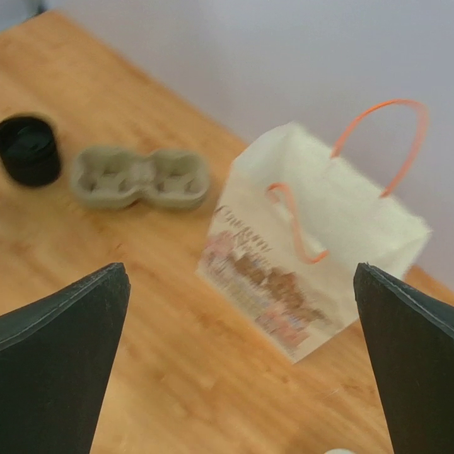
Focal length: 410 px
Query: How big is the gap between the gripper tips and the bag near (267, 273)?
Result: 357 millimeters
